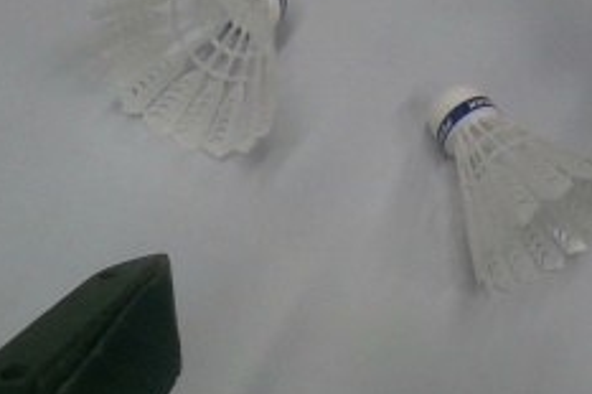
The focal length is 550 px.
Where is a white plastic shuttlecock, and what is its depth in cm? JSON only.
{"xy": [544, 194], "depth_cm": 17.2}
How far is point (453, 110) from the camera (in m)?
0.214
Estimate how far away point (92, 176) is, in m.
0.190
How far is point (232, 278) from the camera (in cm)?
19.0
